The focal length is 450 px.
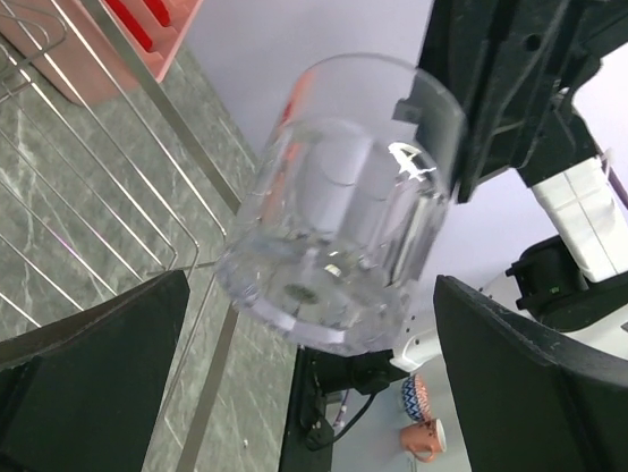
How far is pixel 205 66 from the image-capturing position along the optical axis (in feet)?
2.30

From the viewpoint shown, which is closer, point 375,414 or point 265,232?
point 265,232

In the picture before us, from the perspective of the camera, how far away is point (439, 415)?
1164 mm

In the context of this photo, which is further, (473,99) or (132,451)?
(473,99)

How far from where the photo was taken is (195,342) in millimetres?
476

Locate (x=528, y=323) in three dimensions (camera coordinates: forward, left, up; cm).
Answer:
(9.8, -4.8, -2.0)

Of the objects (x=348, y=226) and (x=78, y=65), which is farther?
(x=78, y=65)

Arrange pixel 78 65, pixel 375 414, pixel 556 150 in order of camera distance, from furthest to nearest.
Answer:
pixel 375 414, pixel 78 65, pixel 556 150

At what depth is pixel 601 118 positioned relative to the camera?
68.9 centimetres

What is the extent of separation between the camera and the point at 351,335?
0.490ft

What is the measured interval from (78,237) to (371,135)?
1.058ft

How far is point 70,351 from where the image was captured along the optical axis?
0.281ft

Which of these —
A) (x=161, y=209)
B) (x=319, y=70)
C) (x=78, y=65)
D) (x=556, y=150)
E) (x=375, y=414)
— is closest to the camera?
(x=319, y=70)

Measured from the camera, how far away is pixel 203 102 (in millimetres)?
646

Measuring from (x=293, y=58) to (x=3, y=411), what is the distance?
68.6cm

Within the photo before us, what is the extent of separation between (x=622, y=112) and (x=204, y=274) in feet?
2.24

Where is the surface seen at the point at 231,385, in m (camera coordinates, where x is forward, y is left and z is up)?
(0.510, 0.094, -0.170)

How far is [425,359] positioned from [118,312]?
1.853 feet

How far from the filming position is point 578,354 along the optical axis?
0.261 feet

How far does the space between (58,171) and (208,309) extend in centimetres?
21.4

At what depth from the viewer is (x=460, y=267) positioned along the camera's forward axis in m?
0.92

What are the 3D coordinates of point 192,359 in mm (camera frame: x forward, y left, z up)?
(463, 126, -127)

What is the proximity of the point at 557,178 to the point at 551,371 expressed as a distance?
1.068 ft
